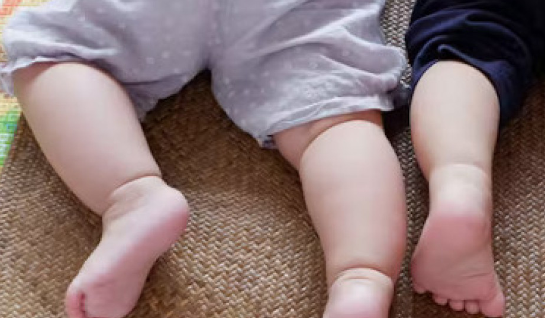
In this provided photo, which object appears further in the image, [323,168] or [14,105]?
[14,105]

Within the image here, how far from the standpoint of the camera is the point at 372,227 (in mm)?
907

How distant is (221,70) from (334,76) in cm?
14

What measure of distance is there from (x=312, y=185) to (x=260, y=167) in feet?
0.39

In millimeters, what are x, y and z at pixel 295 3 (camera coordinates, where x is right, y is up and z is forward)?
(24, 161, 1000)

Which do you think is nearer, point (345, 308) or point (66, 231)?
point (345, 308)

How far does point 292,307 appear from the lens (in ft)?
3.17

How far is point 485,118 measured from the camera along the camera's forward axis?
97 cm

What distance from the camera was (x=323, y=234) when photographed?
3.10ft

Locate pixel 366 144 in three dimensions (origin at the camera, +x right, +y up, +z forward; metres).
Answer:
(0.10, 0.02, 0.97)

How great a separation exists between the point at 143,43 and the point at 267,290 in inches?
11.3

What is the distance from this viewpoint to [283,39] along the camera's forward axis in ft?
3.32

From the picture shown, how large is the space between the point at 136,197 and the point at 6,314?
182mm

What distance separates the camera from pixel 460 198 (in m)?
0.88

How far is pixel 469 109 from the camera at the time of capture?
962 millimetres

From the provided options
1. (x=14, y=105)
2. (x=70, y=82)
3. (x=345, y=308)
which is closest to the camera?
(x=345, y=308)

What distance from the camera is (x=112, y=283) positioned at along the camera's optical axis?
91 cm

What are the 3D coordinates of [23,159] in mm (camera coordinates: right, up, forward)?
(-278, 0, 1098)

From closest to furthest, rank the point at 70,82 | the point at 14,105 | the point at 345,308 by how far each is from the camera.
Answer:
the point at 345,308 → the point at 70,82 → the point at 14,105

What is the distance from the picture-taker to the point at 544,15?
1020 mm

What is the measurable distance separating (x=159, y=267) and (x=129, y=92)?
20 centimetres

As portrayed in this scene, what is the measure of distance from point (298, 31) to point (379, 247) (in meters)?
0.26

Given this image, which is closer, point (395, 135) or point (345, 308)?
point (345, 308)
